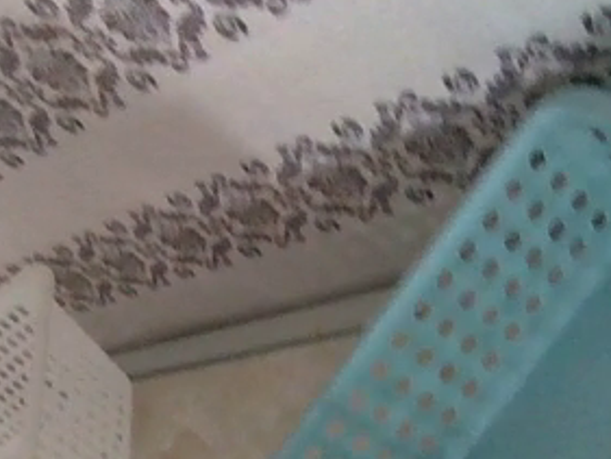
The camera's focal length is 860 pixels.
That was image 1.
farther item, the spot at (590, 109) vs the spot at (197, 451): spot at (197, 451)
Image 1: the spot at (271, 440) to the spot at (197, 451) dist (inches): 2.4
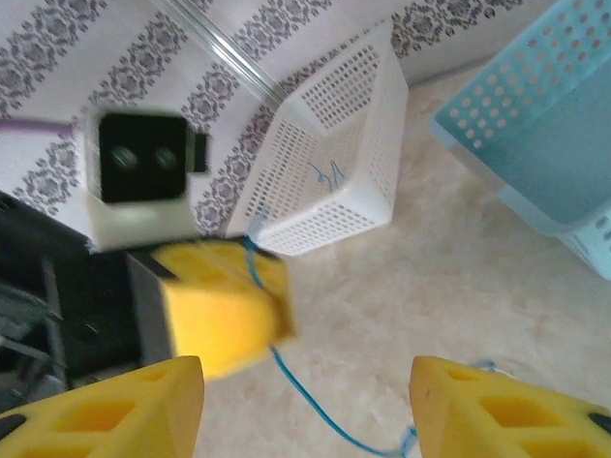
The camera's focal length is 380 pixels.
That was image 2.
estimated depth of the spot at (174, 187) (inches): 7.1
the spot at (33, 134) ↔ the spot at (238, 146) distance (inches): 14.7
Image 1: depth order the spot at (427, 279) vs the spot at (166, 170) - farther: spot at (166, 170)
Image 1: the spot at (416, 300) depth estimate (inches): 13.4
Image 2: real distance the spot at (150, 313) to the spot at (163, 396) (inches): 2.9
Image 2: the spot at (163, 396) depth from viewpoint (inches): 2.8
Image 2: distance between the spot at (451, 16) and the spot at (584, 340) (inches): 17.8
